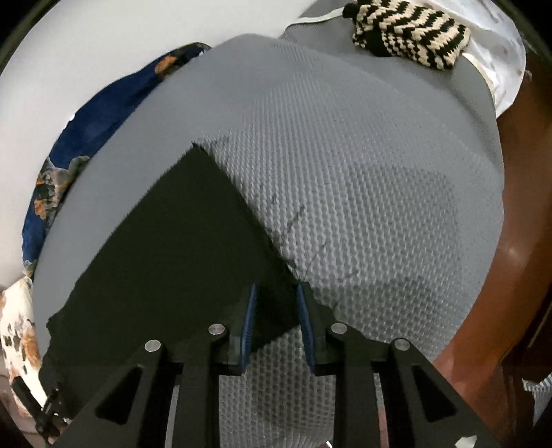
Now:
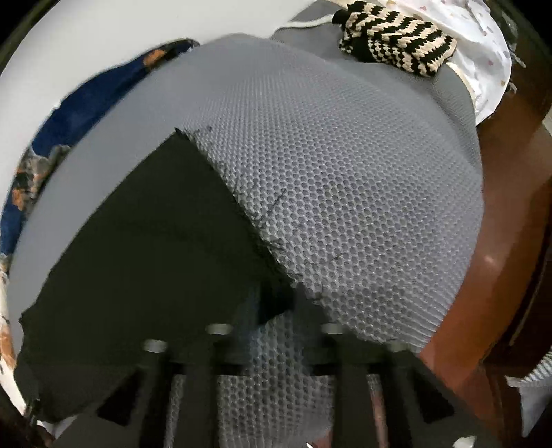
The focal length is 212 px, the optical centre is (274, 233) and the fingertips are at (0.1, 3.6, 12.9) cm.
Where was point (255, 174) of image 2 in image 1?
[274, 190]
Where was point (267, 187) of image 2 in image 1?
[286, 204]
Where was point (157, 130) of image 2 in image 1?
[174, 144]
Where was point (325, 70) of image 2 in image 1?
[339, 69]
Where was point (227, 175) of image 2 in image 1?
[246, 191]
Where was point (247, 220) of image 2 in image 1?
[266, 237]
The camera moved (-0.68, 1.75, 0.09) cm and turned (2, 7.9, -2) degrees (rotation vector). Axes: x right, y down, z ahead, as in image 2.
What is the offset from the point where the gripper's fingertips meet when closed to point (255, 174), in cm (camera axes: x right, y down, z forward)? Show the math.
Same point in image 1: (274, 190)
Lens distortion: small
Without the rotation = (274, 190) rotated by (-2, -7.9, 2) degrees = (246, 197)
Parallax in y = 197 − 174 = 23 px
Pixels from centre = 197 − 233 = -36 px
Depth = (focal length × move down − pixels from centre × move ahead) ÷ parallax = (212 × 1.75 − (-36) × 0.09) ÷ 23 = (371 − (-3.24)) ÷ 23 = 374.24 ÷ 23 = 16.3 cm
Right of the camera = (x − centre x) × depth ÷ focal length = (255 − 274) × 16.3 ÷ 212 = -1.5 cm
Down from the camera = (y − centre y) × depth ÷ focal length = (174 − 233) × 16.3 ÷ 212 = -4.5 cm
From the fingertips = (right, down, depth) − fingertips = (-1.5, -4.5, 16.3) − (0.1, 3.6, 12.9) = (-1.6, -8.1, 3.4) cm
Between the fingers? no
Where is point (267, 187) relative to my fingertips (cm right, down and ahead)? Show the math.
Same point in image 1: (286, 204)
Lens distortion: small
Without the rotation = (286, 204) rotated by (-2, -7.9, 2) degrees = (258, 211)
Parallax in y = 211 − 187 = 24 px
Pixels from centre = 211 − 233 = -22 px
Depth = (focal length × move down − pixels from centre × move ahead) ÷ parallax = (212 × 1.75 − (-22) × 0.09) ÷ 24 = (371 − (-1.98)) ÷ 24 = 372.98 ÷ 24 = 15.5 cm
Right of the camera = (x − centre x) × depth ÷ focal length = (267 − 274) × 15.5 ÷ 212 = -0.5 cm
Down from the camera = (y − centre y) × depth ÷ focal length = (187 − 233) × 15.5 ÷ 212 = -3.4 cm
From the fingertips = (right, down, depth) − fingertips = (-0.5, -3.4, 15.5) − (0.1, 3.6, 12.9) = (-0.6, -7.0, 2.6) cm
Between the fingers? no
